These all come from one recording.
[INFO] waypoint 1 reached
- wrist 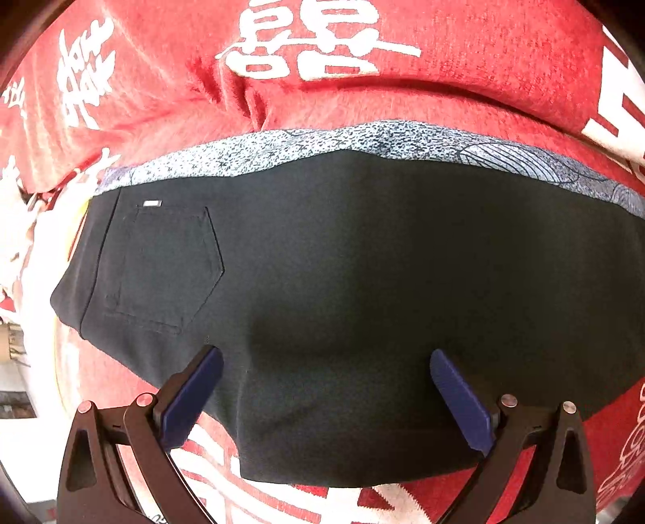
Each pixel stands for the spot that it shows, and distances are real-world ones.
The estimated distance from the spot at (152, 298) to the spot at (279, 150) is 14 centimeters.
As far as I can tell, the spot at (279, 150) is 15 centimeters from the camera.
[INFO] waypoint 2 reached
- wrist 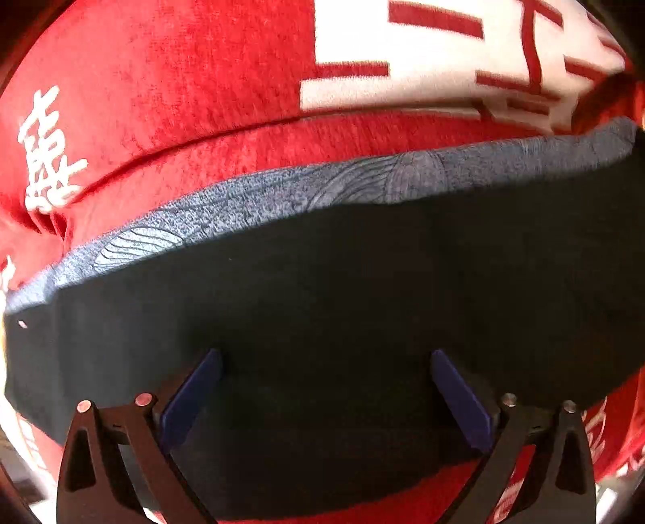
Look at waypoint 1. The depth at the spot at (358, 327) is 12 centimeters.
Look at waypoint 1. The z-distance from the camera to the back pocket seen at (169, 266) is 16 centimeters.
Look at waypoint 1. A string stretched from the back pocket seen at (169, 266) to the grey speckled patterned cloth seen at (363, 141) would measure 16 centimeters.
